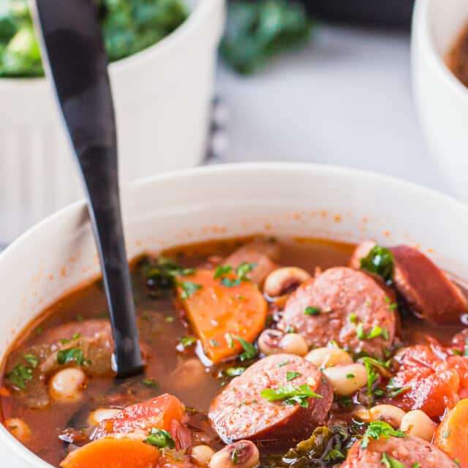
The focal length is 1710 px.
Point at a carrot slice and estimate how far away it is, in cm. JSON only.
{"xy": [110, 461], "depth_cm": 44.7}
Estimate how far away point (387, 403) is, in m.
0.480
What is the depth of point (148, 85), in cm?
59.4
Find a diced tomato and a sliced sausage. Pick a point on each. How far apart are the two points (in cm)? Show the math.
Diced tomato: pixel (436, 378), depth ≈ 47.8 cm
Sliced sausage: pixel (266, 412), depth ≈ 46.3 cm
Gap in the image plane ≈ 4.8 cm
Depth gap = 47.8 − 46.3 = 1.5 cm
Total distance = √(gap in the image plane² + depth gap²) = √(4.8² + 1.5²) = 5.0 cm
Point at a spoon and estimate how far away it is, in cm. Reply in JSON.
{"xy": [89, 142], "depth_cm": 51.3}
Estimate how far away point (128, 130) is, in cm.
60.2
